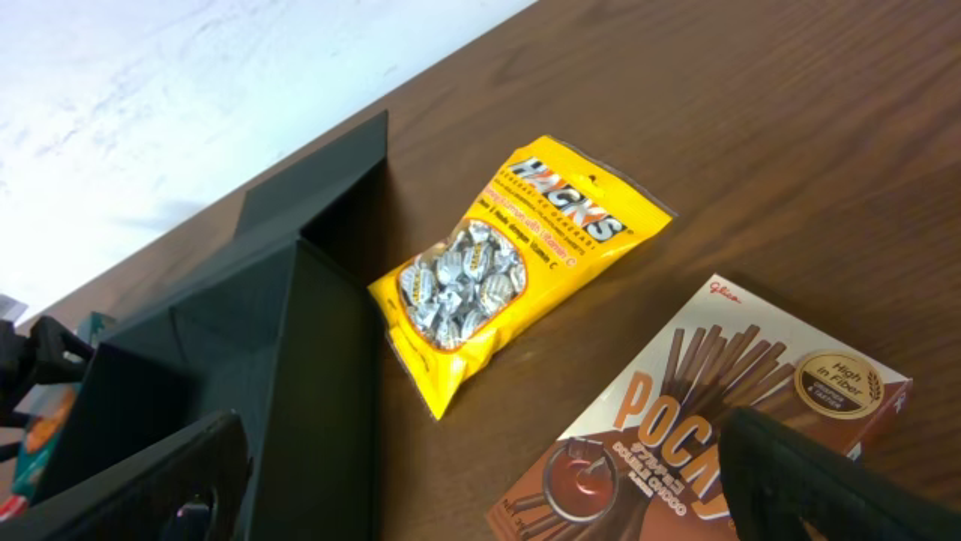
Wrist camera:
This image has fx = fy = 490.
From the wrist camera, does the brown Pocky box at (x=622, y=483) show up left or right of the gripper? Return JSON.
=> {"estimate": "right"}
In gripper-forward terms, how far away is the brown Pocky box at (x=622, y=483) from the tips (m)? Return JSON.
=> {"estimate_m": 0.065}
